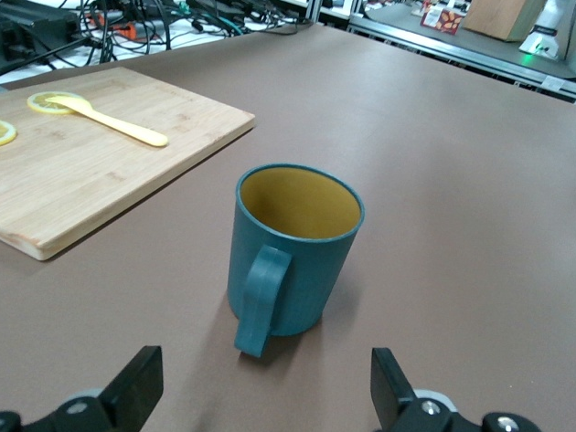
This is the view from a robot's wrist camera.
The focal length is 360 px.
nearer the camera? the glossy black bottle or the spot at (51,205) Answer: Glossy black bottle not visible.
Give a pixel on the cup, and its distance along the optical axis in millimeters. Answer: (293,253), 194 millimetres
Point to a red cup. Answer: Not in view.
